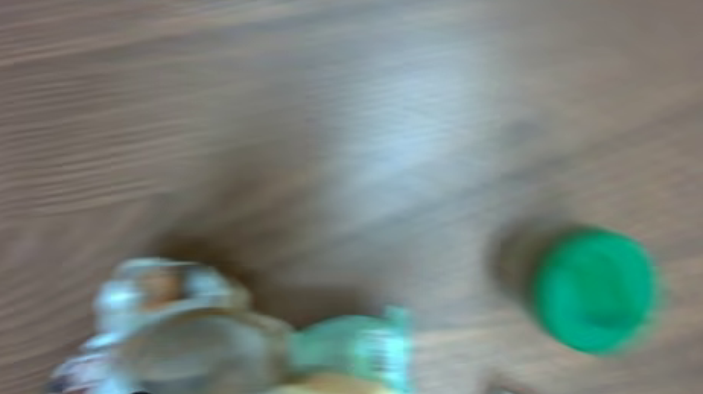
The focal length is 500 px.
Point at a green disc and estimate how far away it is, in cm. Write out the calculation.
Location: (594, 285)
Edges: (539, 262), (649, 317)
Size in the image = sqrt((649 - 539)**2 + (317 - 262)**2) = 123 px
True size ~ 6.7 cm
Depth = focal length * true size / size in the image = 500 * 6.7 / 123 = 27.2 cm
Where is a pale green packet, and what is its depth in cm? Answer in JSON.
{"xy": [353, 346], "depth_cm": 30.9}
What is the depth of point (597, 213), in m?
0.338
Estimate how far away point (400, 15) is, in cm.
30.3
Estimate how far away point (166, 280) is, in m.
0.269
